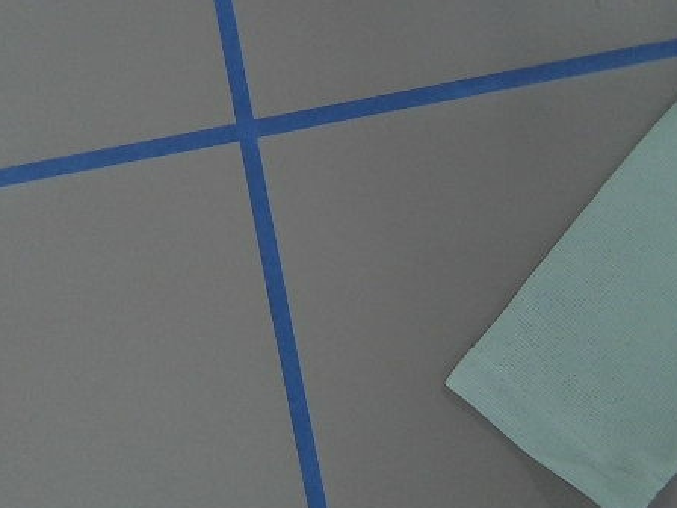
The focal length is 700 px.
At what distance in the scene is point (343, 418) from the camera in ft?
1.249

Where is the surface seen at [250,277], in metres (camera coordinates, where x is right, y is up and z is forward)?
(-0.048, -0.013, 0.381)

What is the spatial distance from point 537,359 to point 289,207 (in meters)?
0.156

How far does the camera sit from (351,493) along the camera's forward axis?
0.379 meters

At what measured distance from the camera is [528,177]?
389 millimetres

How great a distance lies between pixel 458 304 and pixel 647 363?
10.5 cm

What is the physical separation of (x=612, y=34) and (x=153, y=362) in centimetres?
31.1

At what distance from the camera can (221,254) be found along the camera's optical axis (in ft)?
1.250

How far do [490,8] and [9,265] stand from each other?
300 millimetres

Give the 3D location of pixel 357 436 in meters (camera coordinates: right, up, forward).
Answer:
(0.010, -0.097, 0.381)

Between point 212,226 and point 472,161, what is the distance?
0.482 feet

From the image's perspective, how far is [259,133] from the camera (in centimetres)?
38.4

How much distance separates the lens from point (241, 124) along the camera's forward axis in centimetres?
38.4

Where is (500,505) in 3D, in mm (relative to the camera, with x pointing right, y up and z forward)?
(86, -134, 383)

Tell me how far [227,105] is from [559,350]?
0.735 ft

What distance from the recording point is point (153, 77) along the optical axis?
38.3 cm

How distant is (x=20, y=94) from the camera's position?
380 millimetres

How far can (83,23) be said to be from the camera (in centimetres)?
38.3
